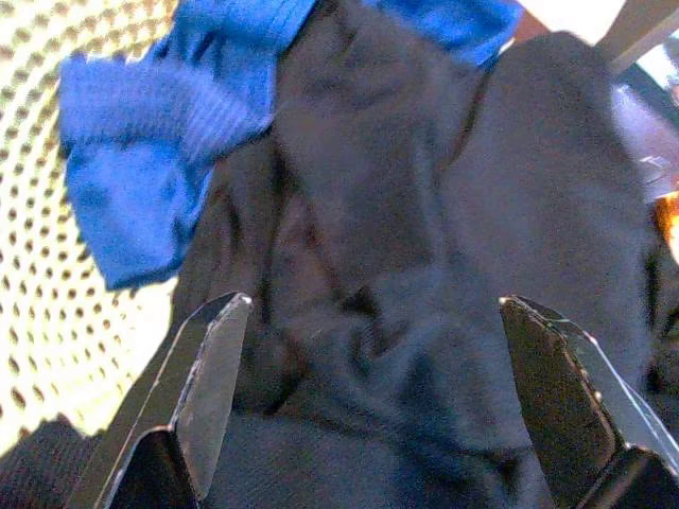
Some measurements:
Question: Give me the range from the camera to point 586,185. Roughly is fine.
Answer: about 18 cm

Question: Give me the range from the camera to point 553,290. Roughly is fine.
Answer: about 16 cm

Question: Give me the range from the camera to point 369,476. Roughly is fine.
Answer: about 12 cm

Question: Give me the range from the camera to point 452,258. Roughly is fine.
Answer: about 16 cm

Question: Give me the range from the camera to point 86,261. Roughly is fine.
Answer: about 18 cm

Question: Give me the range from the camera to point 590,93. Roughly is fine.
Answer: about 20 cm

